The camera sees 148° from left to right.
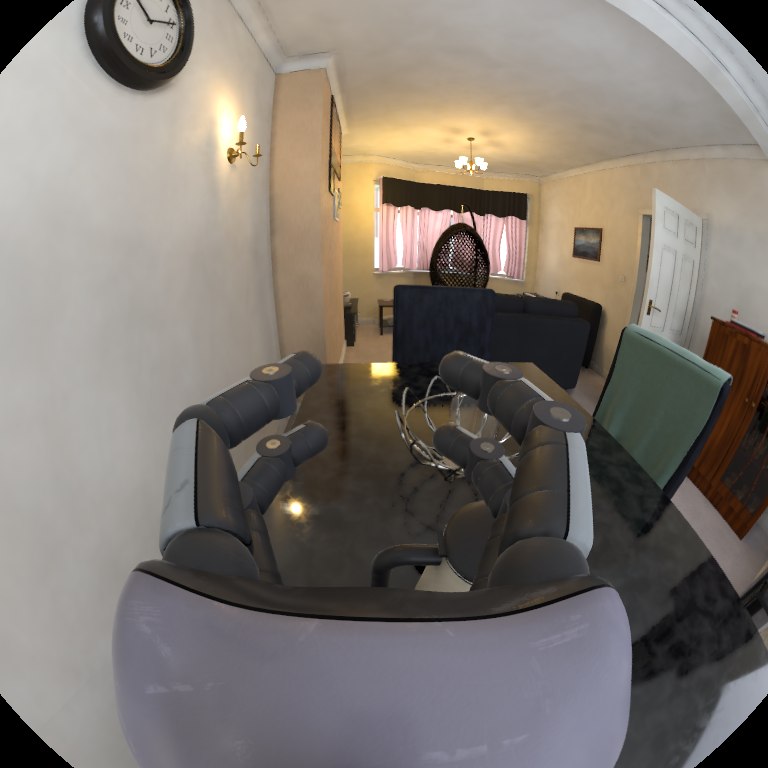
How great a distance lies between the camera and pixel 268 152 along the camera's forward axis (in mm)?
1429

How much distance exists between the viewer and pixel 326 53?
1.055 metres

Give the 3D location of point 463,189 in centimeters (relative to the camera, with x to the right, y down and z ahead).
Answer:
(130.5, -319.4, 404.5)

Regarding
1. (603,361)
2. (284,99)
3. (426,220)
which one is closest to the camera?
(284,99)

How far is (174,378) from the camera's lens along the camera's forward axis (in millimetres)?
827

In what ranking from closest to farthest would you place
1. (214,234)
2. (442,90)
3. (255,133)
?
(214,234) < (255,133) < (442,90)

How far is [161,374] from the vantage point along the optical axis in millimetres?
753

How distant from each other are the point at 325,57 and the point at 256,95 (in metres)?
0.633

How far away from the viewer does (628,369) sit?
77.5 cm

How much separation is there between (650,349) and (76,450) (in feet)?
5.159

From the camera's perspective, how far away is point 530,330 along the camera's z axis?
2.373m

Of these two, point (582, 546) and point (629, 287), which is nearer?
point (582, 546)

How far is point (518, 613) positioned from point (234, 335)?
4.958ft

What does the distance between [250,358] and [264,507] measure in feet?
5.244

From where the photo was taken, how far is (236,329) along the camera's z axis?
133.4cm

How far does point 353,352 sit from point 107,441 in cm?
317.5

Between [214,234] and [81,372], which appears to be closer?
[81,372]

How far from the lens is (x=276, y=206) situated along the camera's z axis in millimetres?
1635

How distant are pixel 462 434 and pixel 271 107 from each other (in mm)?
2333

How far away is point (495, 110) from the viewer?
1.801 m

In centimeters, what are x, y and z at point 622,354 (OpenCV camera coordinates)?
(83.5, -10.3, 80.5)

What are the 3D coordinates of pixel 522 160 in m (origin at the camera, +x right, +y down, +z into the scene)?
(1.967, -3.174, 3.064)

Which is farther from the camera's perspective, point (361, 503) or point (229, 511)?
point (361, 503)
